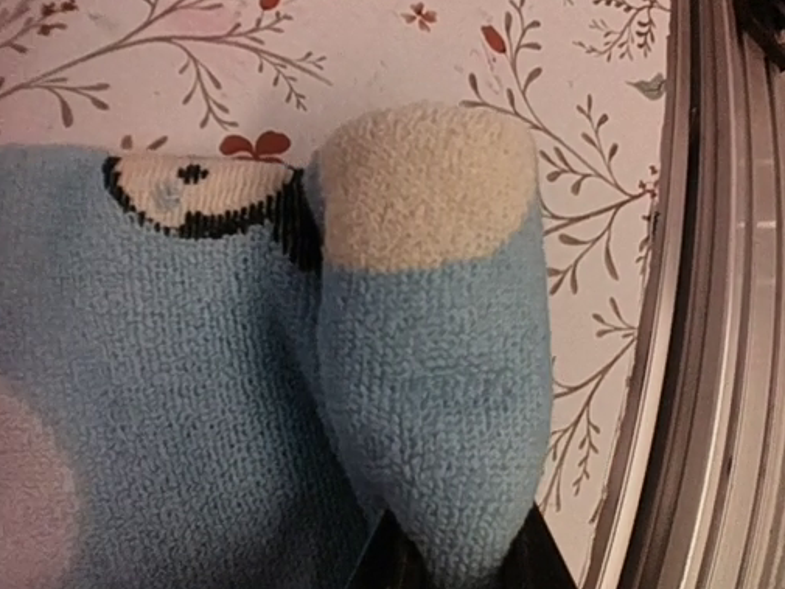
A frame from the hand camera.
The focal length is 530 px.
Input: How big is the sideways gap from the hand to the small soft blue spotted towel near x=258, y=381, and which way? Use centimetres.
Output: From here, 3.5 centimetres to the left.
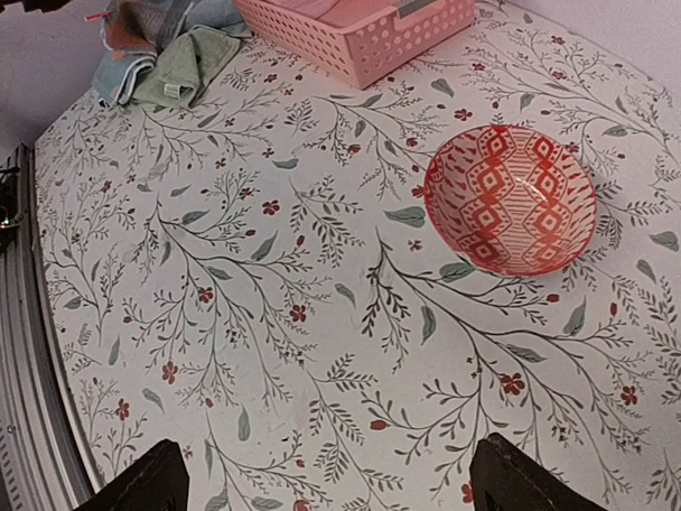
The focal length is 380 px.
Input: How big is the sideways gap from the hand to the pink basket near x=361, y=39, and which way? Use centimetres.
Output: From here, 3.4 centimetres to the right.
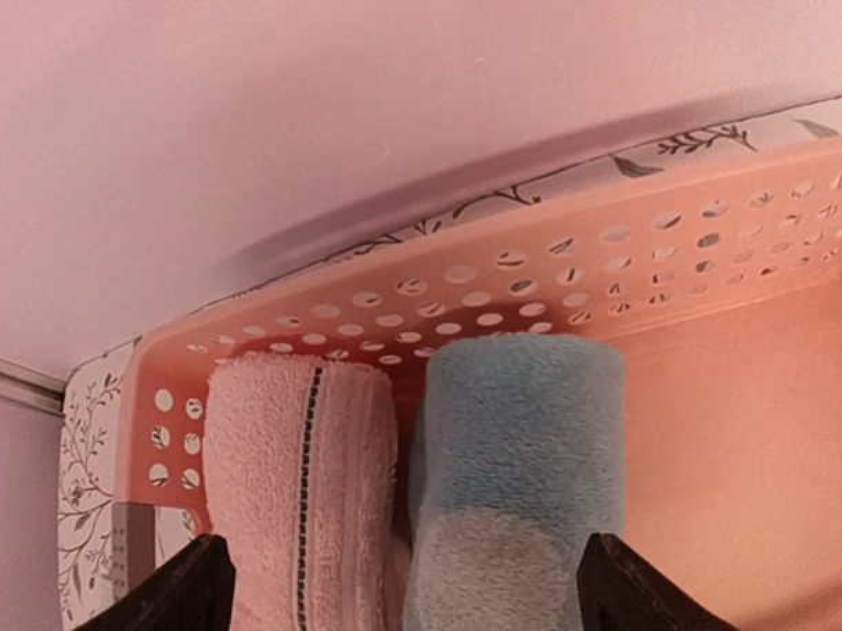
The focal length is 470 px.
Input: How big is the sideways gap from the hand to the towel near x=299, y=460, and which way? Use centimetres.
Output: From here, 3.3 centimetres to the left.
